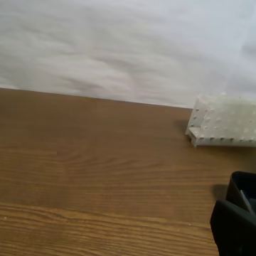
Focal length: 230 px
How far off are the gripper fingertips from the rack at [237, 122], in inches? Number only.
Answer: 17.4
